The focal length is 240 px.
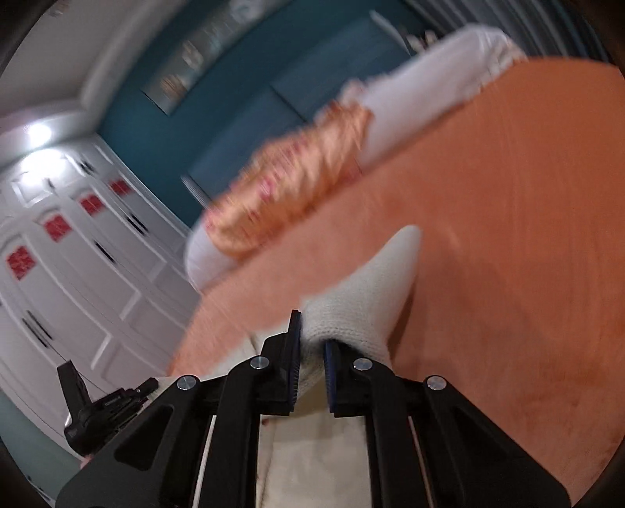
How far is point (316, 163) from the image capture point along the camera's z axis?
0.67 m

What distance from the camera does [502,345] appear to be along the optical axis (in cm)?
14.1

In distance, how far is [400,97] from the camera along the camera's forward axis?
20.76 inches

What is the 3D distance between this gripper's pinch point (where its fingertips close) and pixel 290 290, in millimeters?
370

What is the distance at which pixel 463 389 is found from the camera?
143mm

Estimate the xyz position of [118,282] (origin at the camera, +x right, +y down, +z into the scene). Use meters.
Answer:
(-1.256, 0.184, 1.162)

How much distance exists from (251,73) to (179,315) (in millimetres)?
1789

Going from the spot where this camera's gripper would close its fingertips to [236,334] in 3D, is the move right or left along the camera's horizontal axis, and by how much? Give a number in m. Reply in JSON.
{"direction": "left", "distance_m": 0.186}

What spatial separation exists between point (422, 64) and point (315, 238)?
2.062 ft

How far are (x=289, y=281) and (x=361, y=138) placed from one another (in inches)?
16.73

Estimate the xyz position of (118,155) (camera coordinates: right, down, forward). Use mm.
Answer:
(-1940, -976, 1633)

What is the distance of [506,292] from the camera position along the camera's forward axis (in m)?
0.17

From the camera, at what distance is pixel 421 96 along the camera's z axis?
0.51 m

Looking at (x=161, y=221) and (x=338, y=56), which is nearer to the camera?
(x=338, y=56)

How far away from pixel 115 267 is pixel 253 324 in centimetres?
136.1

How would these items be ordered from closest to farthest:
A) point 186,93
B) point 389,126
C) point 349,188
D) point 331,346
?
point 331,346 < point 389,126 < point 349,188 < point 186,93

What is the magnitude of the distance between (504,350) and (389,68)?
64.17 inches

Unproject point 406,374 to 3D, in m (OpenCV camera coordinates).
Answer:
(0.088, 0.114, 0.195)

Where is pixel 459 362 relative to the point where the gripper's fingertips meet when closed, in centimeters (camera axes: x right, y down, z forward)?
(12.4, 5.7, 3.4)

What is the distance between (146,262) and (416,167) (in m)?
1.77

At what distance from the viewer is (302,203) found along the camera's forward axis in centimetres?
75.1

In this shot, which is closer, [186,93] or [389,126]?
[389,126]

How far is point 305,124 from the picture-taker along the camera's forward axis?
1411 millimetres

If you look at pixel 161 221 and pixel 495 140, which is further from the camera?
pixel 161 221

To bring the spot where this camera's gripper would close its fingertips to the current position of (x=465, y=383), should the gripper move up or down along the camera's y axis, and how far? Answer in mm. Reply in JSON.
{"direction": "down", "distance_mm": 69}

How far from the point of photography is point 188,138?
1.56 metres

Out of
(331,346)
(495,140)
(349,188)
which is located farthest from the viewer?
(349,188)
